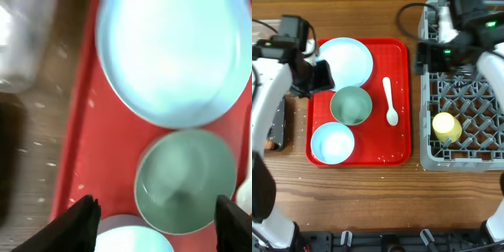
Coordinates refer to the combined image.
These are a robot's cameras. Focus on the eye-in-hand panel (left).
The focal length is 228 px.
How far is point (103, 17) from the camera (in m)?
0.22
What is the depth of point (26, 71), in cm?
22.3
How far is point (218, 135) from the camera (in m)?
0.30
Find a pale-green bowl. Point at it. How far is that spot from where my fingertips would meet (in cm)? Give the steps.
Where the fingertips would meet: at (155, 207), depth ≈ 9.5 cm
Pale-green bowl: at (185, 182), depth ≈ 29.1 cm
Forward = object depth - fingertip depth = 29.1 - 9.5 = 19.6 cm
Right of the fingertips ≈ 3.5 cm
Down from the fingertips ≈ 3.8 cm
Total distance = √(forward² + right² + down²) = √(19.6² + 3.5² + 3.8²) = 20.3 cm
